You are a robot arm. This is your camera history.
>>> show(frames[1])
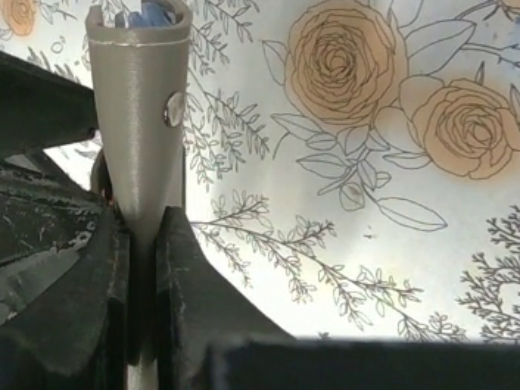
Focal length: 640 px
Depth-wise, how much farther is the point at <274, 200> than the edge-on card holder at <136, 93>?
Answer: Roughly 11.2 centimetres.
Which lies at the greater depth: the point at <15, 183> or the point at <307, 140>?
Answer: The point at <307, 140>.
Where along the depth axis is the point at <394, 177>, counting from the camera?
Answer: Roughly 19.7 centimetres.
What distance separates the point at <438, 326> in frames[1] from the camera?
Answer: Roughly 20.2 centimetres.
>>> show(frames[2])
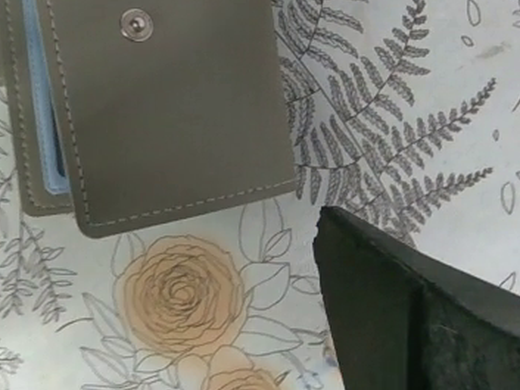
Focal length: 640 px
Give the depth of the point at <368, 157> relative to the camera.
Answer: Roughly 21.0 centimetres.
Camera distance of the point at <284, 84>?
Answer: Roughly 20.3 centimetres.
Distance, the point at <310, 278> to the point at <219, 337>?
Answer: Roughly 3.4 centimetres.
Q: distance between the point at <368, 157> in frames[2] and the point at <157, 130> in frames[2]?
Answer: Roughly 7.5 centimetres.
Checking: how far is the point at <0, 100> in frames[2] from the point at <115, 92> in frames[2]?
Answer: Roughly 5.1 centimetres.
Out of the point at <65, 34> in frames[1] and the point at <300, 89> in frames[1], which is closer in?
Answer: The point at <300, 89> in frames[1].
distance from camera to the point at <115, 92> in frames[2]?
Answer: Roughly 16.3 centimetres.
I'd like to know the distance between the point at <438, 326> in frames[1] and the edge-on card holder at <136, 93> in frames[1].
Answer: Roughly 12.8 centimetres.
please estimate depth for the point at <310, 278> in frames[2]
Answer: Roughly 21.0 centimetres.
